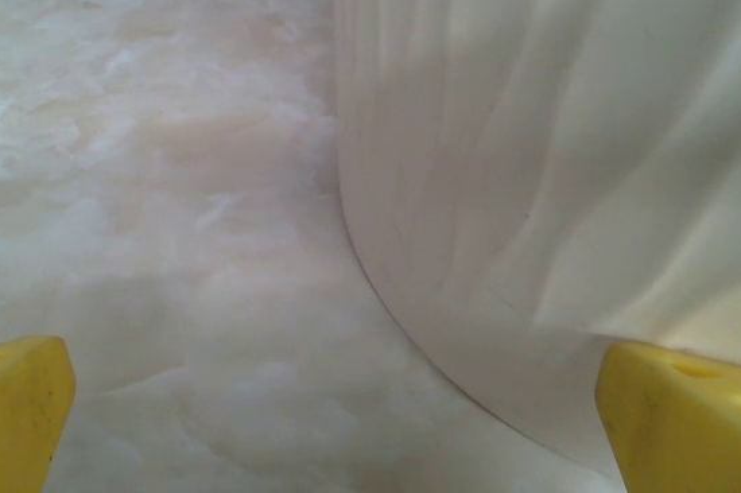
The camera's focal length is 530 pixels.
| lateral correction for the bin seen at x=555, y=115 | Right. |
